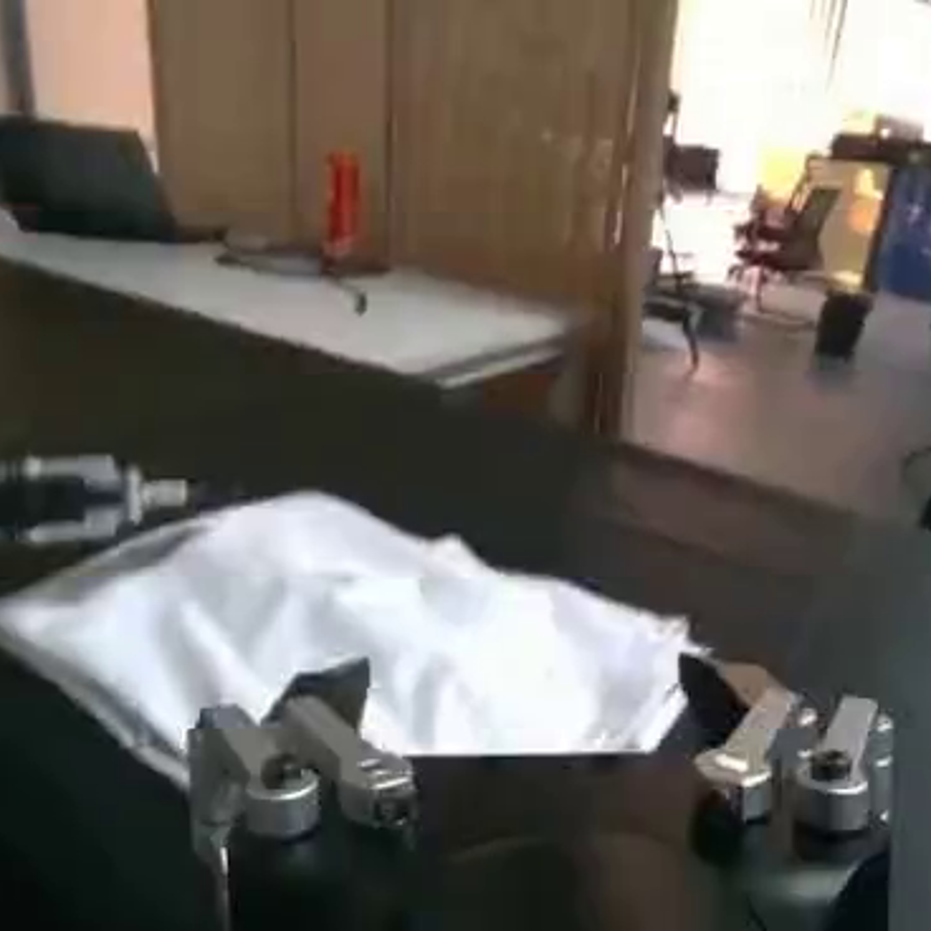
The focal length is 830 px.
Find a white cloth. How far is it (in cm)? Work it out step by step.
Location: (271, 590)
Edges: (13, 654), (638, 610)
Apparent size = √((638 - 13)² + (654 - 610)²) = 627 px
Physical size ≈ 32.2 cm
Depth = focal length · physical size / apparent size = 830 · 32.2 / 627 = 42.6 cm
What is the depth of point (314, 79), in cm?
189.8
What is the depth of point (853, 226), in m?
5.608
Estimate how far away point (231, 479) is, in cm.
63.2
